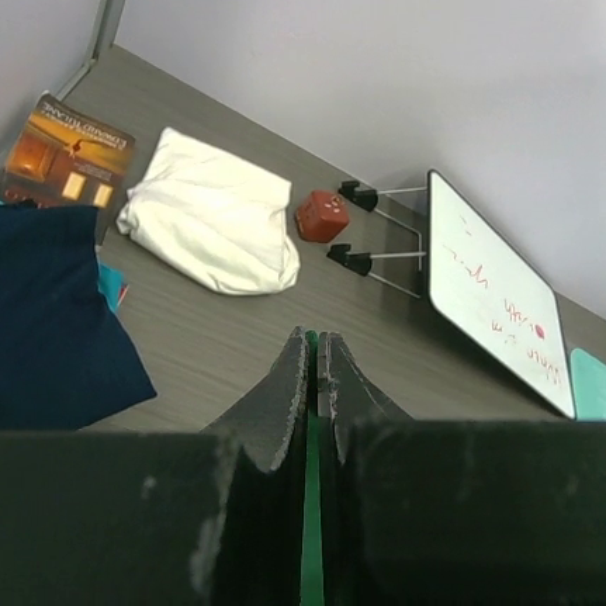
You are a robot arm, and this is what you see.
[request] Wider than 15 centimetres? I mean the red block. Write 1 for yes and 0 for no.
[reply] 0
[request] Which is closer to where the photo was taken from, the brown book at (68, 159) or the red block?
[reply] brown book
